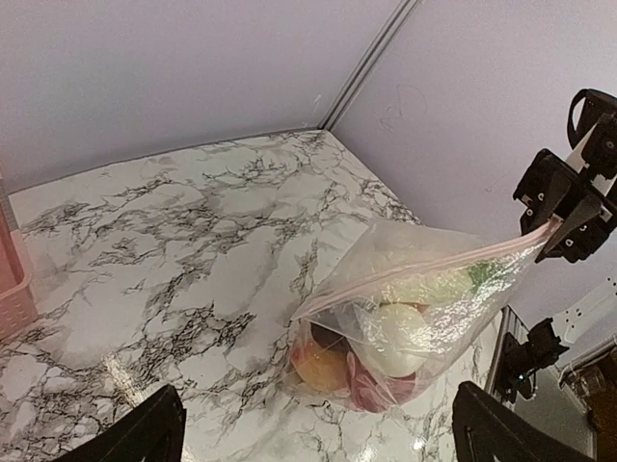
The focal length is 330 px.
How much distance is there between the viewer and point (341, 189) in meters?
0.71

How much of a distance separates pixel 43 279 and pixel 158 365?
17.0 centimetres

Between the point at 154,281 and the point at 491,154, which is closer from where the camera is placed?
the point at 154,281

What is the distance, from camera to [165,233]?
0.41m

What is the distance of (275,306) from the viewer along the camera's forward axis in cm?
43.2

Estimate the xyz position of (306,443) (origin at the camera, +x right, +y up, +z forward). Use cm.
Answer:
(-1.0, -23.6, 32.2)

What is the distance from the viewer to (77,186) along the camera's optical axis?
0.38m

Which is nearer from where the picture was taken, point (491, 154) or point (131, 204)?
point (131, 204)

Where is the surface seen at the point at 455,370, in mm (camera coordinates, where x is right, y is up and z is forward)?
(255, -241, 519)

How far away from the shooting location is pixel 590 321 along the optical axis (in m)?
0.43

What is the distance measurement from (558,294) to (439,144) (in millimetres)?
509

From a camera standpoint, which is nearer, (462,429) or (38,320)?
(462,429)

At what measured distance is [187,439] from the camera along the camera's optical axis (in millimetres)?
267

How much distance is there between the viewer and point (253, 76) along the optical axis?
1.818ft

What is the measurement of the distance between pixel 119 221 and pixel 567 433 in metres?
1.06

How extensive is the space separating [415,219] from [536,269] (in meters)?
0.35

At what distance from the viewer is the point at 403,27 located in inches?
27.51
